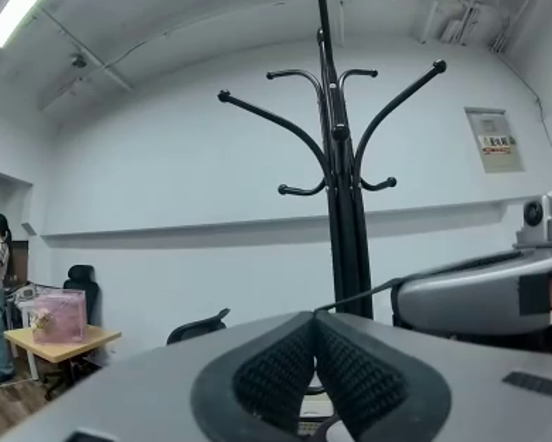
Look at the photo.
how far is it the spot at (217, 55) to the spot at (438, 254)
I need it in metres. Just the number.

2.50

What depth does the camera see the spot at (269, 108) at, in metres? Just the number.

1.46

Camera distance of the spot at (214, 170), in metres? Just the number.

1.49

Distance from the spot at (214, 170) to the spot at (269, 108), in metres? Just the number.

0.61

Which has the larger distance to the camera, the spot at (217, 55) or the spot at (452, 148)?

spot at (217, 55)

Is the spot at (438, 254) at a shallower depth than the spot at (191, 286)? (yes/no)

Yes.

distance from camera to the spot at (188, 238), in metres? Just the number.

1.60

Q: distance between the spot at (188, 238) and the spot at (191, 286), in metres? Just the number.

0.36

